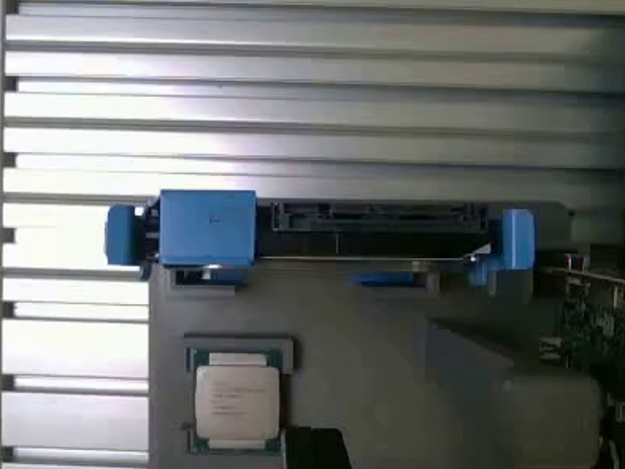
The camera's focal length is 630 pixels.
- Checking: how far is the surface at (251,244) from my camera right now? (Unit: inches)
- roughly 6.6 inches
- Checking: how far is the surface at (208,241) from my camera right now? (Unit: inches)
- roughly 6.5 inches
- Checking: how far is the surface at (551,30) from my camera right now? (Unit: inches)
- roughly 13.3 inches
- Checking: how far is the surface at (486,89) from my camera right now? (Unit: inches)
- roughly 13.2 inches
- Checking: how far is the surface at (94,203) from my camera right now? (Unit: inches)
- roughly 12.7 inches
